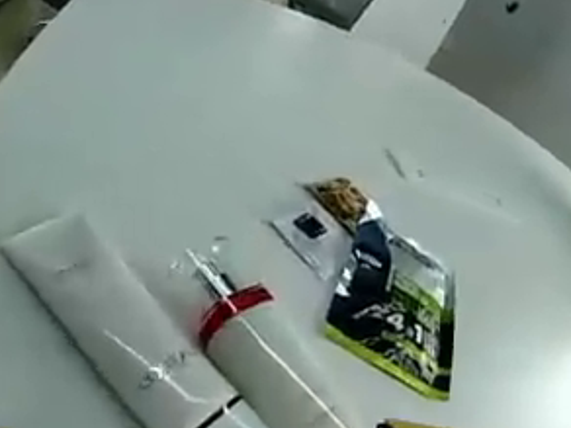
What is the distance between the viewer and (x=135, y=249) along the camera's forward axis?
24.7cm

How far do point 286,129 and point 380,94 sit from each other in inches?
12.45

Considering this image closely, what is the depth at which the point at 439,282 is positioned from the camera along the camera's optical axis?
365 millimetres

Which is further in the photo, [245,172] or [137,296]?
[245,172]

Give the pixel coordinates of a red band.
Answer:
(237, 307)

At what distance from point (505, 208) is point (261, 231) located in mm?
484

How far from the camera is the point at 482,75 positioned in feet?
9.816

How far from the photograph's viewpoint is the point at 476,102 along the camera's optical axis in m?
1.123

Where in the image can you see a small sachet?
[337, 198]

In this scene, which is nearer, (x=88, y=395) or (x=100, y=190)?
(x=88, y=395)

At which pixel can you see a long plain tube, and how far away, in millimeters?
[128,346], 179 millimeters

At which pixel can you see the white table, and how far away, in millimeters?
[157, 106], 371 millimeters

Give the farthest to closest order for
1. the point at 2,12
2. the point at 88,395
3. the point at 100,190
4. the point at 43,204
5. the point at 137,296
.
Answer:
the point at 2,12 > the point at 100,190 > the point at 43,204 > the point at 137,296 > the point at 88,395

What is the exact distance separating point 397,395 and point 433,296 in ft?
0.378

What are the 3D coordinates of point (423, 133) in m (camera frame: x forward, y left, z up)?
(0.640, -0.228, 0.130)

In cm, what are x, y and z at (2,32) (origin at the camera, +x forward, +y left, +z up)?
(170.6, 147.7, 104.8)

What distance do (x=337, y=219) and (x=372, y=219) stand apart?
0.137 feet

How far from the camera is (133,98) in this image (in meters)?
0.366

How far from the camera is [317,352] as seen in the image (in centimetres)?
25.4

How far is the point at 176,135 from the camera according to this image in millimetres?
349

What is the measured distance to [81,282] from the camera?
0.201 meters
